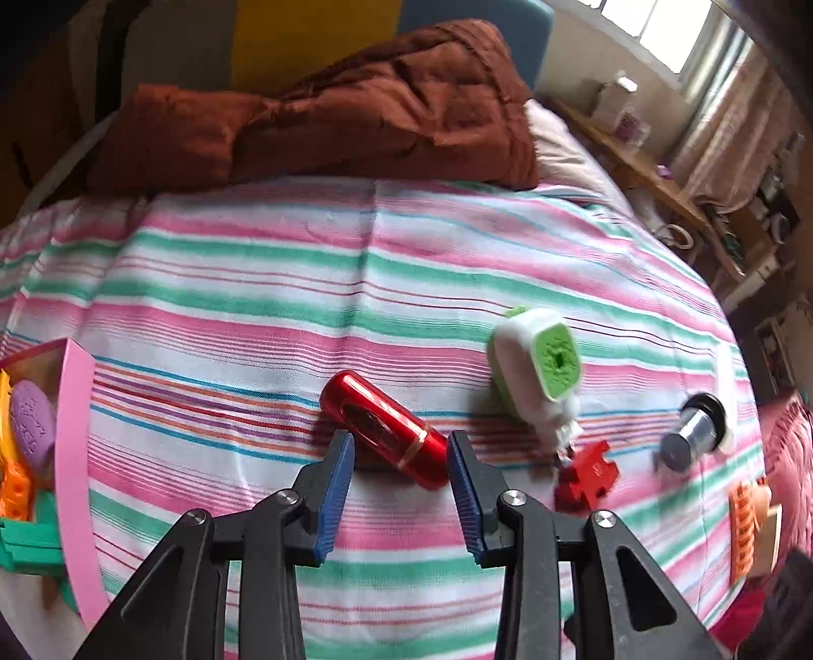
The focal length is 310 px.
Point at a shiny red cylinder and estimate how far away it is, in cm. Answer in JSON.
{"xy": [399, 436], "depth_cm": 13.2}
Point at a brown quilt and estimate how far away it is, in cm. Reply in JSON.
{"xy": [427, 104], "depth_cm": 23.4}
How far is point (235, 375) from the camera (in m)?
0.147
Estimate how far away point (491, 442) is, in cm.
16.2
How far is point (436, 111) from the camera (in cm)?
23.8
